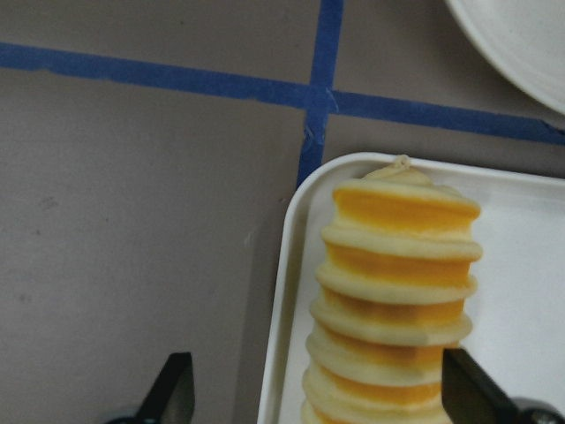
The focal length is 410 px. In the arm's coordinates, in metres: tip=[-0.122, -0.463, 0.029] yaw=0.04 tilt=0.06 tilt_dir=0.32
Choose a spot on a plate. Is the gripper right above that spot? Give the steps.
Plate: pixel (518, 34)
Spot straight below the gripper: (312, 353)
Error right in the image ≈ 0.093 m
Error up in the image ≈ 0.129 m
Image right, in the arm's axes = (cos(yaw), sin(yaw)) = (cos(0.04), sin(0.04)) = (0.999, 0.040)
Image up, in the arm's axes = (-sin(yaw), cos(yaw)) = (-0.040, 0.999)
Move = error right × image right + error up × image up = 0.093 × (0.999, 0.040) + 0.129 × (-0.040, 0.999) = (0.088, 0.133) m
Target = tip + move = (-0.122, -0.463) + (0.088, 0.133) = (-0.034, -0.330) m
Length of the move = √(0.088² + 0.133²) = 0.159 m
Lined up (within 0.02 m)? 0.159 ≥ 0.02, so no
